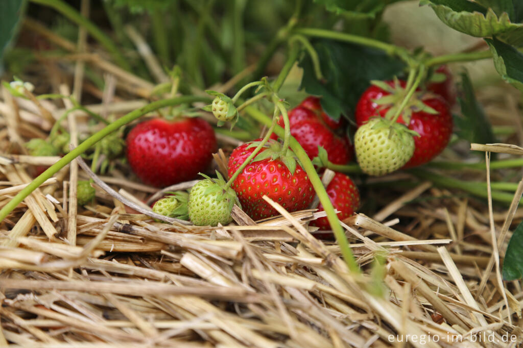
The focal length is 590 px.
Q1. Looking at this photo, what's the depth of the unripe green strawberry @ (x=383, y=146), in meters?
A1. The camera is separated from the unripe green strawberry @ (x=383, y=146) by 0.213 meters.

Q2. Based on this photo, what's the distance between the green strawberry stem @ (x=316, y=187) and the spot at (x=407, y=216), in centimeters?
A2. The segment joining the green strawberry stem @ (x=316, y=187) and the spot at (x=407, y=216) has a length of 8.8 centimeters.

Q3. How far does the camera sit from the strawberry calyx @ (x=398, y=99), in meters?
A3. The camera sees the strawberry calyx @ (x=398, y=99) at a depth of 0.235 meters.

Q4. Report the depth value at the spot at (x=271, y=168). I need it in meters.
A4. Looking through the camera, the spot at (x=271, y=168) is about 0.204 meters away.

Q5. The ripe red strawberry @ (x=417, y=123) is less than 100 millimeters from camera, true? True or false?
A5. false

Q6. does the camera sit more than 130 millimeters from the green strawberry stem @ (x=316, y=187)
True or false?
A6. true

